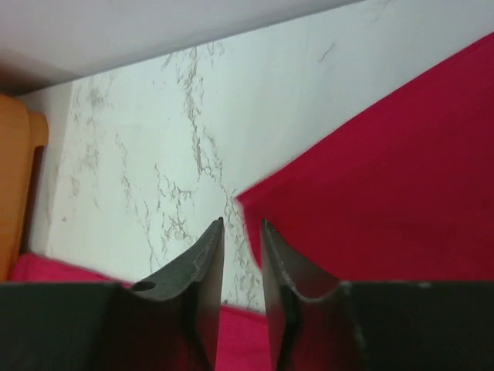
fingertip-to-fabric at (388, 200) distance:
0.068 m
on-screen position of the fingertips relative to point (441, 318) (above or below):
above
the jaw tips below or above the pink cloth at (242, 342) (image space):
above
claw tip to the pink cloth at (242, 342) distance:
0.078 m
